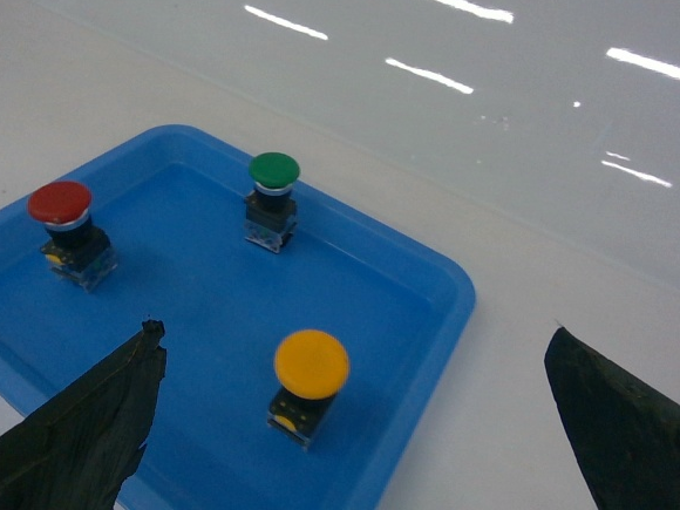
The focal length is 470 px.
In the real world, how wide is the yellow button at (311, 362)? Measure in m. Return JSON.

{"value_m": 0.038}

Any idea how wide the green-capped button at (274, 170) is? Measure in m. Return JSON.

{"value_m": 0.037}

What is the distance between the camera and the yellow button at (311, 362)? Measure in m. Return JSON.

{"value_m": 0.239}

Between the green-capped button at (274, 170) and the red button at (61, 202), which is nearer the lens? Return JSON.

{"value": "red button"}

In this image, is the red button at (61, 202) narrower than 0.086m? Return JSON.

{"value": true}

